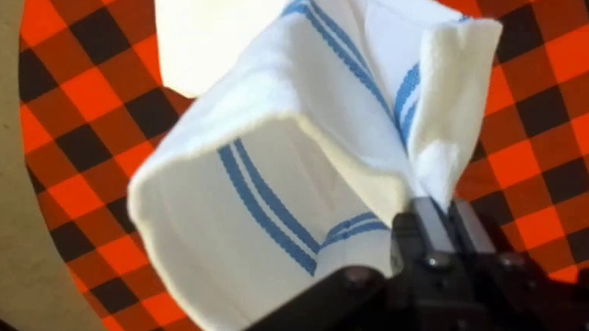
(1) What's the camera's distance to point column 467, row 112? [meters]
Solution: 0.171 m
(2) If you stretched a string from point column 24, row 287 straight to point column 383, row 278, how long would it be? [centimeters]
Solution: 167.5 cm
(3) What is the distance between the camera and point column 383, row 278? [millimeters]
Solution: 121 mm
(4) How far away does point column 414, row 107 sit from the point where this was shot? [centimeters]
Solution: 17.2 cm
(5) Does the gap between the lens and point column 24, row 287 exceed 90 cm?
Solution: Yes
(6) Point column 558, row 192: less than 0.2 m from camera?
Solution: No
